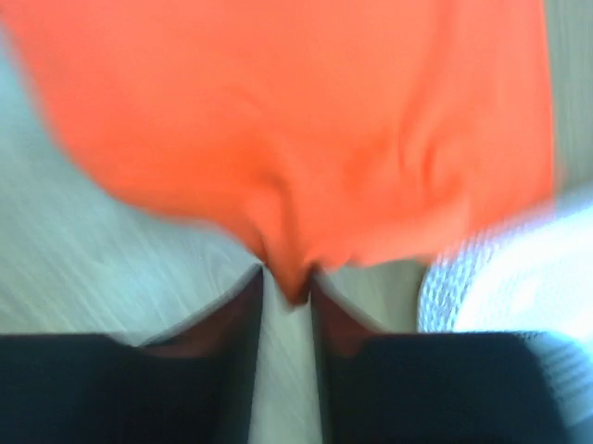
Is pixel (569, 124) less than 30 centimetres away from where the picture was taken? no
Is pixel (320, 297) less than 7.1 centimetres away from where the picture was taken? no
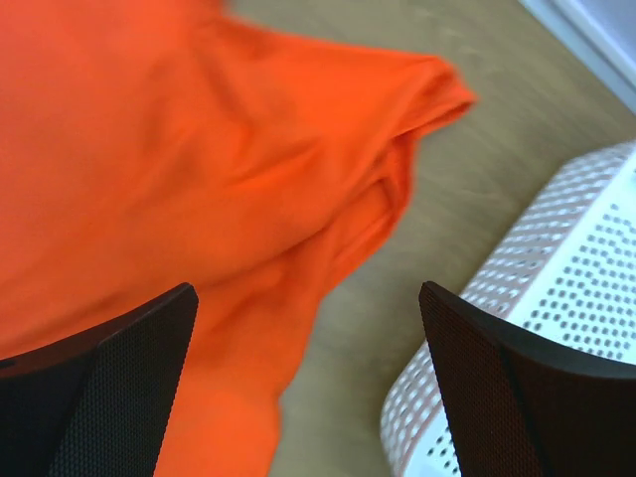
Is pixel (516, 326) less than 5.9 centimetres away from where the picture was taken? no
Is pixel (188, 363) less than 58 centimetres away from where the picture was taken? yes
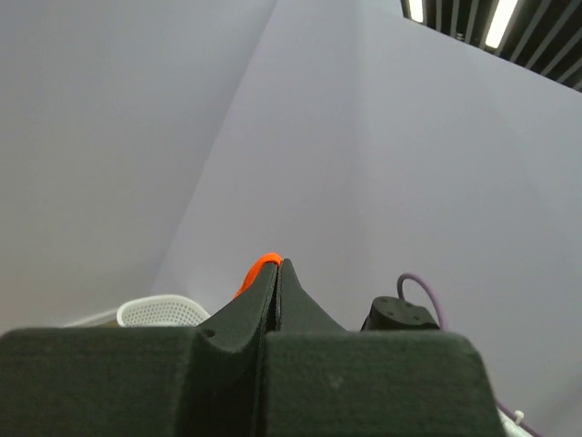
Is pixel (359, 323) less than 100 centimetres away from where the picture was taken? yes
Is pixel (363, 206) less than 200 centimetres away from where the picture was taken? yes
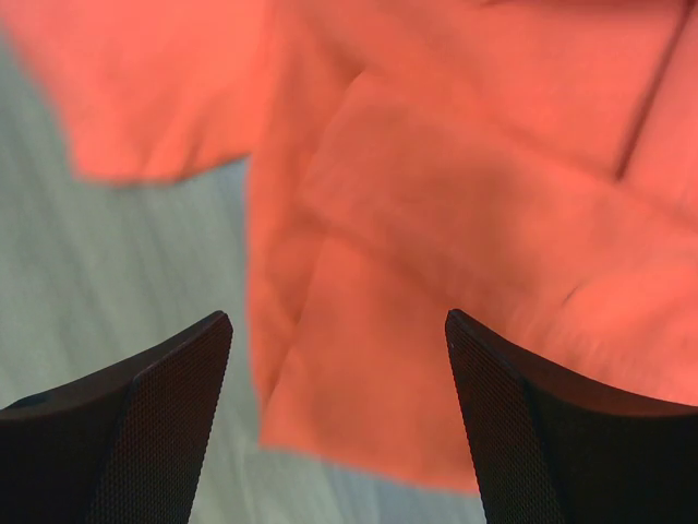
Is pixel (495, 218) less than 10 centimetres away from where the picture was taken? no
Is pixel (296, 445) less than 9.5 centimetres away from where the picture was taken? no
